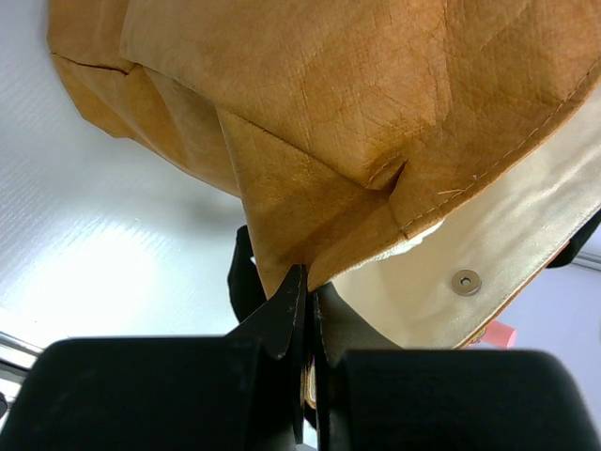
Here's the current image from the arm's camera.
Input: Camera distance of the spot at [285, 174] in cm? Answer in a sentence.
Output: The camera is 12.2 cm from the spot at [285, 174].
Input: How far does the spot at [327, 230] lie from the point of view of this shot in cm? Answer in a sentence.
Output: It's 12.6 cm away.
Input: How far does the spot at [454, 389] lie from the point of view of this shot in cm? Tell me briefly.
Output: Somewhere near 3.1 cm.
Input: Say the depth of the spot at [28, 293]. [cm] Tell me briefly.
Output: Depth: 25.1 cm.
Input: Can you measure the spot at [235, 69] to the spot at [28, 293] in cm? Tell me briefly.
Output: Straight line: 23.7 cm.
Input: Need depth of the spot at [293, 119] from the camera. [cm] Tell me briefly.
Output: Somewhere near 11.2 cm.
